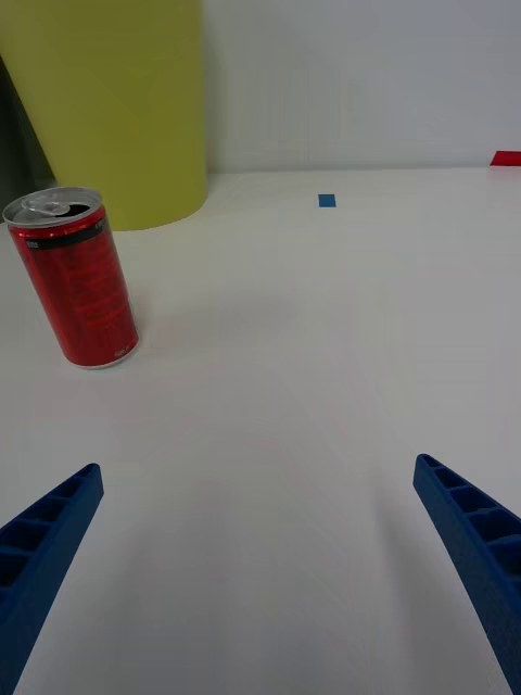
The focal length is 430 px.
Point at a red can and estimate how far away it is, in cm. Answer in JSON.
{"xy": [70, 250], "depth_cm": 22.5}
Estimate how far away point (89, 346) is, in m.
0.267
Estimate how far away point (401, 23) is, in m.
0.462
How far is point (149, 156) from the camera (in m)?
0.402
